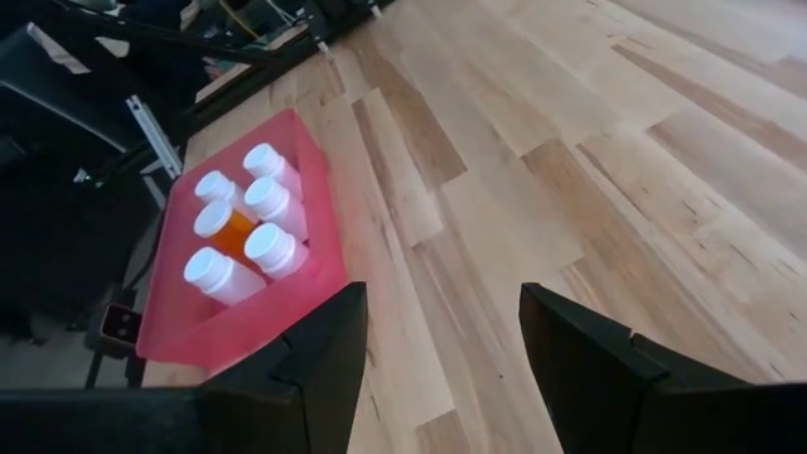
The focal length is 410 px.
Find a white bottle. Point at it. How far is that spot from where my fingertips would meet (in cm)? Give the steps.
Where the fingertips would meet: at (448, 297), depth: about 10.9 cm
White bottle: at (275, 251), depth: about 34.8 cm
Ahead = object depth - fingertip depth = 34.8 - 10.9 = 23.9 cm
Right of the fingertips: about -12.3 cm
Down from the fingertips: about 0.2 cm
Straight-line distance = sqrt(ahead^2 + right^2 + down^2) = sqrt(23.9^2 + (-12.3)^2 + 0.2^2) = 26.9 cm
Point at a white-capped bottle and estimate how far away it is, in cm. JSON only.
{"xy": [217, 188], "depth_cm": 44.6}
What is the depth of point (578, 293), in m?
0.280
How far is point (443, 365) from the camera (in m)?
0.295
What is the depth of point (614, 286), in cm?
27.1
